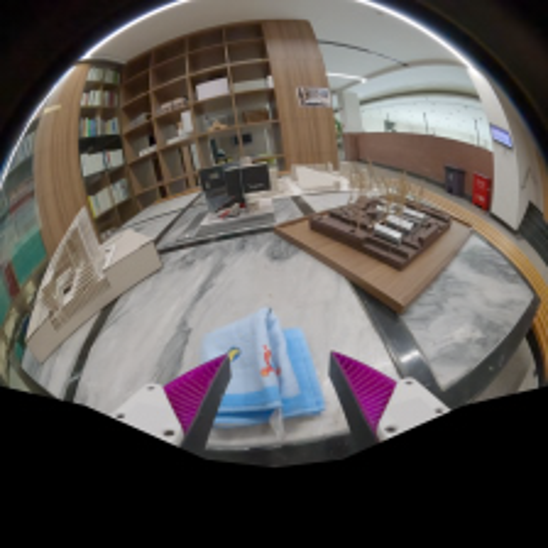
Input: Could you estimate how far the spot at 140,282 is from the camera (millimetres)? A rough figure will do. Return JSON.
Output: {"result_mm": 500}
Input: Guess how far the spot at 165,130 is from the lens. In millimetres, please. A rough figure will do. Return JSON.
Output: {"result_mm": 2380}
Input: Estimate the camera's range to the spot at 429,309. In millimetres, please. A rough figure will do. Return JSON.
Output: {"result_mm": 287}
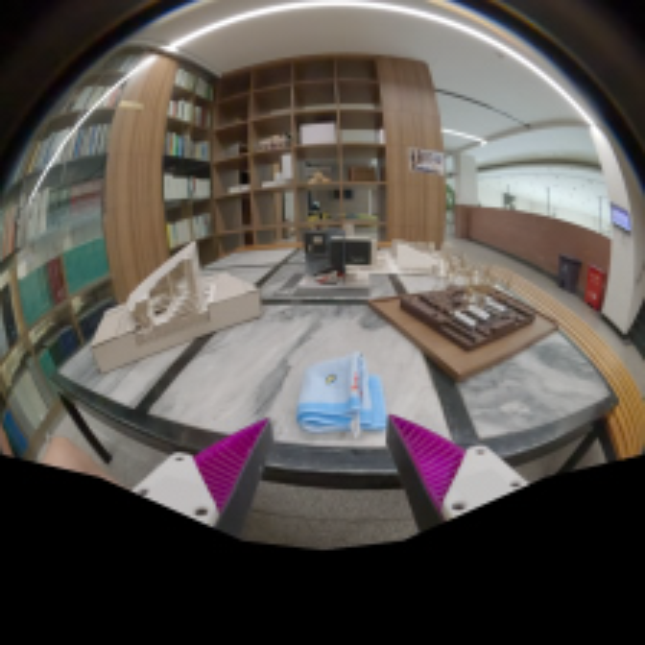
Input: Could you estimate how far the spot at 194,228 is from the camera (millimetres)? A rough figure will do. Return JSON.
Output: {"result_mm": 2458}
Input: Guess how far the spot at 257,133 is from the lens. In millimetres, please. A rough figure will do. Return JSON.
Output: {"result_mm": 2701}
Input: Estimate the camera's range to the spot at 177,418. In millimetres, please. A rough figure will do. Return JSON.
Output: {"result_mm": 376}
